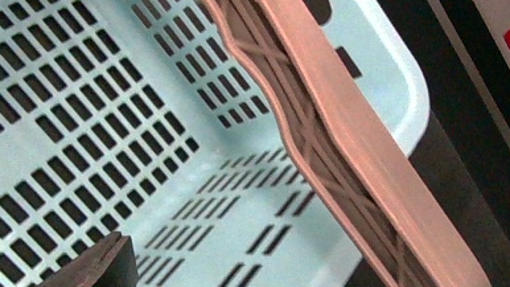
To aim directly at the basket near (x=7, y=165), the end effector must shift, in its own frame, down.
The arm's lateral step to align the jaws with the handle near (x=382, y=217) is 0.011 metres right.
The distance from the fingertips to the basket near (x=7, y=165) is 0.325 metres.
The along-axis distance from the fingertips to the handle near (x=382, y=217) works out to 0.024 metres.
